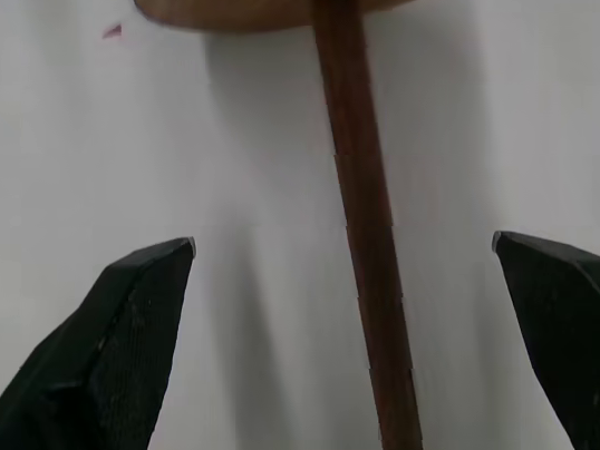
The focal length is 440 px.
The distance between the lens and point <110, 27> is 143 mm.
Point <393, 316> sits 90 mm from the camera.
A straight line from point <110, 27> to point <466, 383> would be 168 mm long.
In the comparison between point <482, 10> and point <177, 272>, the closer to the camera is point <177, 272>.
